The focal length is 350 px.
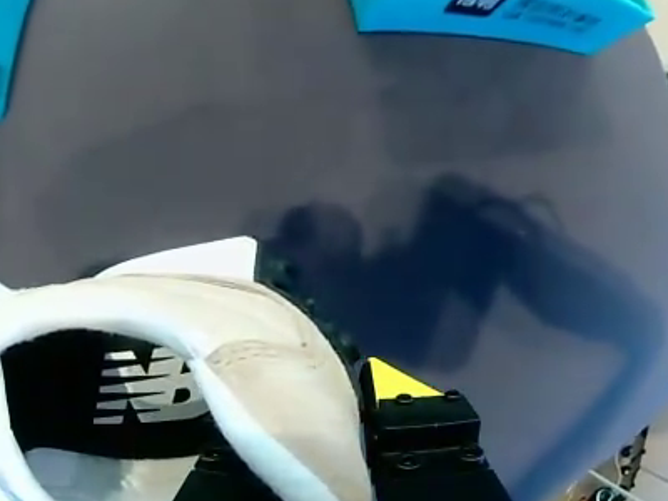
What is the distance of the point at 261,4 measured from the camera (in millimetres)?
286

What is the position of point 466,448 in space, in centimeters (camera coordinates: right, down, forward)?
(3.4, 5.2, 7.6)

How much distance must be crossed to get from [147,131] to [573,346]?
0.521 metres

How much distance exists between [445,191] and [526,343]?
192 millimetres

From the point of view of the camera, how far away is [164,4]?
270 millimetres

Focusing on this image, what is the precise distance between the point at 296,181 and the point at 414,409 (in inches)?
9.38

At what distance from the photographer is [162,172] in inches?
10.91

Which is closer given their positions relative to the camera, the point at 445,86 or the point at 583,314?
the point at 445,86

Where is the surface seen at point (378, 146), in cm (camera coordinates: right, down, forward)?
(4.0, -9.4, 30.6)

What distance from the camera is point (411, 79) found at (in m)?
0.311

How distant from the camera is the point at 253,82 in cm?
28.8

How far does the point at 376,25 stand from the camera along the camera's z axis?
0.956 feet

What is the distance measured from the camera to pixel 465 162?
0.320m

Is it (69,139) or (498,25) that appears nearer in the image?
(69,139)

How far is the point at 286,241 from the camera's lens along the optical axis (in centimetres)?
29.5

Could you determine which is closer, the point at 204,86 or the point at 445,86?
the point at 204,86

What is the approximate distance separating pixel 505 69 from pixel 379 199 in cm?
22.3

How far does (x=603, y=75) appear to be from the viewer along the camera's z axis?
35.8 centimetres

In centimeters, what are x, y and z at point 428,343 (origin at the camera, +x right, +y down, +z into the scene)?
(8.8, 8.8, 31.6)

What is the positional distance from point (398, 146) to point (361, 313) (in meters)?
0.155

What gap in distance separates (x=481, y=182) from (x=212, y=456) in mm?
328
